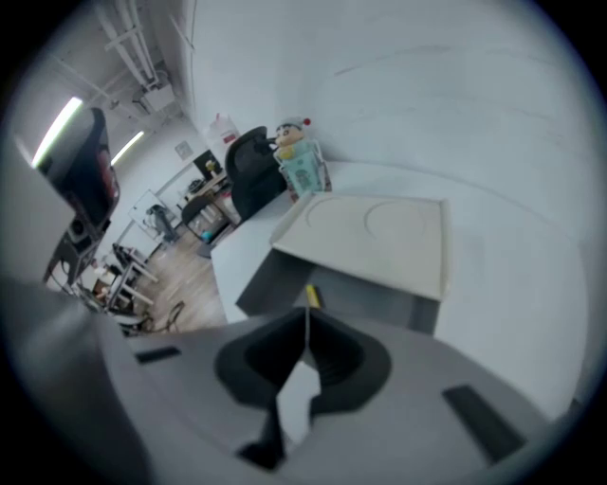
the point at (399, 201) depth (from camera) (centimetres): 18.5
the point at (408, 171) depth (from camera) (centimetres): 34.1
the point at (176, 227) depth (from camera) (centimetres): 393.2
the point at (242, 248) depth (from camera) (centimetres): 38.9
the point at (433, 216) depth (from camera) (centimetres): 14.7
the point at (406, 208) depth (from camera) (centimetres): 17.4
